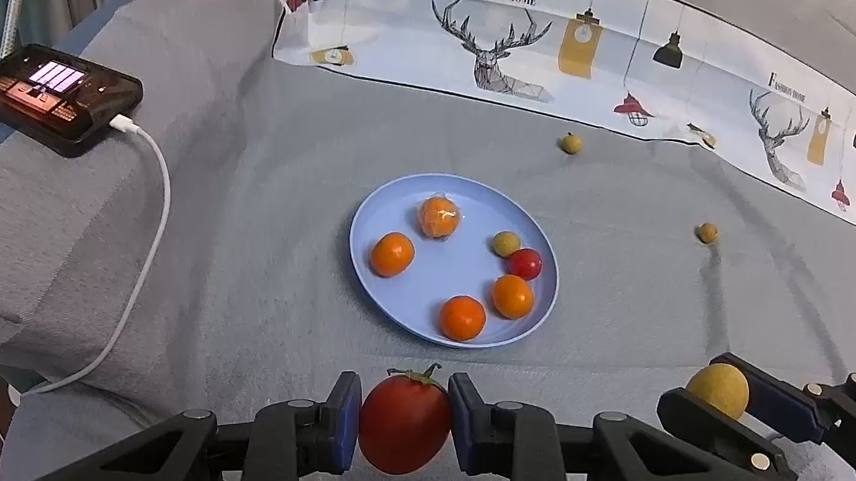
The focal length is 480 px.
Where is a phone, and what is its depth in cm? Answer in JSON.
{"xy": [63, 99], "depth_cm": 24.6}
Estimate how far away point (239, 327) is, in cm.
36.4
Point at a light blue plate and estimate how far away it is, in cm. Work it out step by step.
Pixel: (461, 264)
Edge pixels: (356, 212), (551, 310)
Size in pixels = √((551 − 356)² + (310 − 212)²) = 218 px
Physical size ≈ 19.6 cm
Depth = focal length × physical size ÷ size in pixels = 480 × 19.6 ÷ 218 = 43.2 cm
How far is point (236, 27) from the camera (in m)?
0.409
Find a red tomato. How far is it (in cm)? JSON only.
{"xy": [404, 416], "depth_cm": 13.0}
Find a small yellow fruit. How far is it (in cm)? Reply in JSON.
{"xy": [720, 384], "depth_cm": 14.0}
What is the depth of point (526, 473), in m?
0.074
